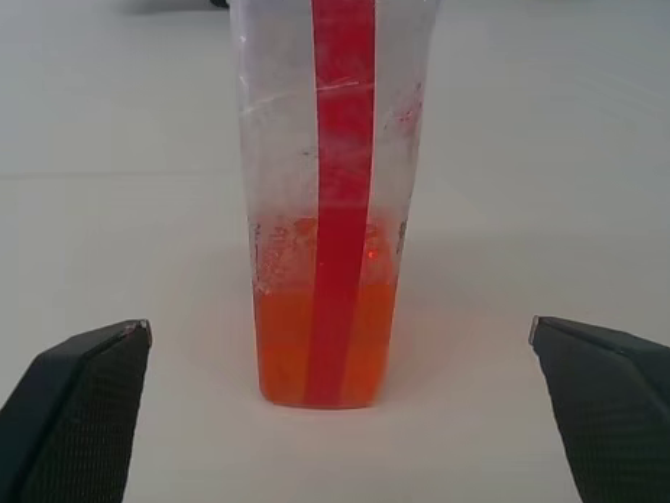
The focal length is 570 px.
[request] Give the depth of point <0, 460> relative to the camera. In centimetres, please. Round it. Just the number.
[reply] 6
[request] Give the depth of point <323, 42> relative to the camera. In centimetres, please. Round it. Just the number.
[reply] 13
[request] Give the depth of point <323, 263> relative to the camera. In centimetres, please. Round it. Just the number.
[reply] 15
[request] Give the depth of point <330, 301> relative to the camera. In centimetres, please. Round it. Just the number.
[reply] 16
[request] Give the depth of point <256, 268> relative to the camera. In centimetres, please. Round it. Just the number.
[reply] 15
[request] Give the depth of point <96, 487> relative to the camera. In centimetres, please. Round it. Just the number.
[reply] 7
